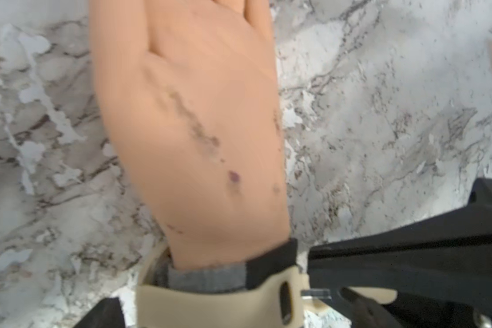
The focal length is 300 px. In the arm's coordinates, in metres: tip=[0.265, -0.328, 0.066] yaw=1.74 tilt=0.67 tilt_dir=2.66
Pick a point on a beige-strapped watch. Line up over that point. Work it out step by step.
Beige-strapped watch: pixel (210, 308)
Where the gripper would land: (223, 299)
Offset right in the image: about -0.003 m
Offset up in the image: about -0.002 m
Image right, in the arm's axes = (cos(yaw), sin(yaw)) = (cos(1.74), sin(1.74)) = (-0.168, 0.986)
Image up, in the arm's axes = (-sin(yaw), cos(yaw)) = (-0.986, -0.168)
Move = offset right * image right + offset up * image up = -0.003 * (-0.168, 0.986) + (-0.002) * (-0.986, -0.168) = (0.002, -0.003) m
Goal = tip + move = (0.265, -0.328) + (0.002, -0.003) = (0.267, -0.331) m
Length of the move = sqrt(0.002^2 + (-0.003)^2) = 0.004 m
Lined up already (within 0.02 m)? 0.004 < 0.02, so yes
